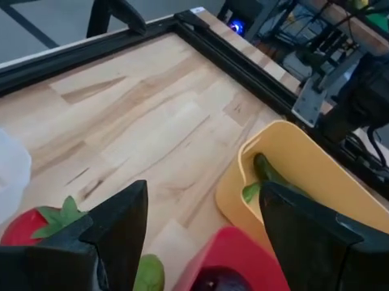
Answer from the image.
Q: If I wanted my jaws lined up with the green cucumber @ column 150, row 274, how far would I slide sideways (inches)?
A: I need to move sideways to line up with the green cucumber @ column 150, row 274, and the move is 1.3 in to the left.
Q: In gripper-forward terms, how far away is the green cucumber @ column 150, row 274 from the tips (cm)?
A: The remaining forward travel before the fingers are even with the green cucumber @ column 150, row 274 is 6.6 cm.
